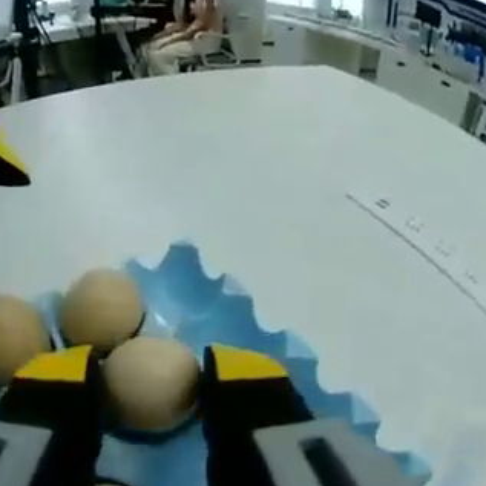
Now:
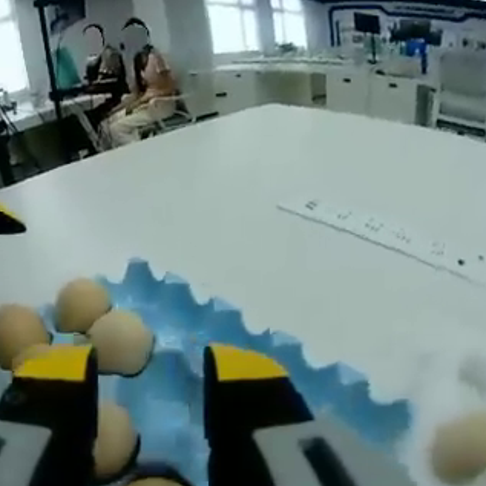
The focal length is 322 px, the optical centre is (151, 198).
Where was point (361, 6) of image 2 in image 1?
out of view
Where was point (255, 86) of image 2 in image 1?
[304, 43]
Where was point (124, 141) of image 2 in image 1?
[163, 71]
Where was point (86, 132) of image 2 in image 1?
[124, 54]
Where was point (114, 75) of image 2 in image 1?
[161, 1]
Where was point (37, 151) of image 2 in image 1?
[69, 65]
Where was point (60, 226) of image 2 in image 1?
[83, 161]
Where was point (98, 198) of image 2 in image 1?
[134, 134]
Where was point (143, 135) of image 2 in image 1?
[182, 67]
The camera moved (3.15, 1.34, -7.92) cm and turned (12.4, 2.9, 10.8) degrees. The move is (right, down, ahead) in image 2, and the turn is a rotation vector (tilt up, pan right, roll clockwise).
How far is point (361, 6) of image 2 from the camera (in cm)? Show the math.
In image 1: out of view, so can't triangulate
Depth by eye: about 471.5 cm
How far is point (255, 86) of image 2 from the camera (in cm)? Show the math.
In image 1: (304, 43)
Lens distortion: too large to triangulate
Depth by eye: about 284.2 cm
